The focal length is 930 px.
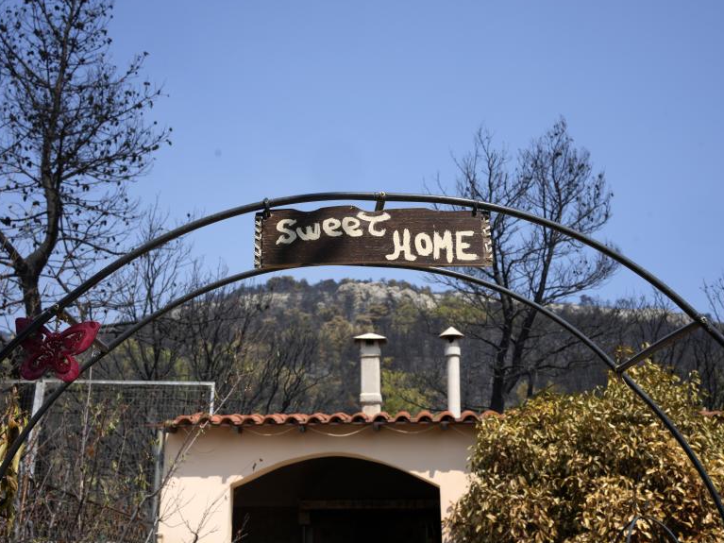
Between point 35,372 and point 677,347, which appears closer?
point 35,372

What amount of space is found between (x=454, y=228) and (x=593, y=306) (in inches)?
782

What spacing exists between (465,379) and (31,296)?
13.4 meters

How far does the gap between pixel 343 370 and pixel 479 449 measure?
77.5 feet

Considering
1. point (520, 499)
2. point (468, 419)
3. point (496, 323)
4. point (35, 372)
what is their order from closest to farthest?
point (35, 372)
point (520, 499)
point (468, 419)
point (496, 323)

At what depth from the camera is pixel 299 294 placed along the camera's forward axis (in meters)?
58.3

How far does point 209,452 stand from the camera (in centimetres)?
1155

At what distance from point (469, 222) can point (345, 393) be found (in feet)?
81.5

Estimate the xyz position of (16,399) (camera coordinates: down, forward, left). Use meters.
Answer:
(0.82, 5.90, 2.22)

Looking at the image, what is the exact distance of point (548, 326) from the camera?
22.4 meters

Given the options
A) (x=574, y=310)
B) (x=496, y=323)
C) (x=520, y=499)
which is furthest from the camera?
(x=574, y=310)

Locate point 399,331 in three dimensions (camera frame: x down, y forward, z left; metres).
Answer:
(2.55, 39.21, -1.59)

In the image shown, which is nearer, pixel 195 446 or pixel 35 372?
pixel 35 372

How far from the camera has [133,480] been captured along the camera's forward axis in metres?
12.6

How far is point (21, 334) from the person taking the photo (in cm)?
528

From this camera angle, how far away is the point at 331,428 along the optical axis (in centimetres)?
1139

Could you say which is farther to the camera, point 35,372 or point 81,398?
point 81,398

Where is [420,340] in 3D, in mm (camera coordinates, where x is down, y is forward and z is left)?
(2678, 36137, -2271)

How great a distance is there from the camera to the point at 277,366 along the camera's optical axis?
936 inches

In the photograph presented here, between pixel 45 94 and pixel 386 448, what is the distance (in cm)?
916

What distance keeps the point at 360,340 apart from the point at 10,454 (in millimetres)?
8255

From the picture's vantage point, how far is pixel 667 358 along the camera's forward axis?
22.4 m

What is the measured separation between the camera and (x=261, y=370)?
23.9m
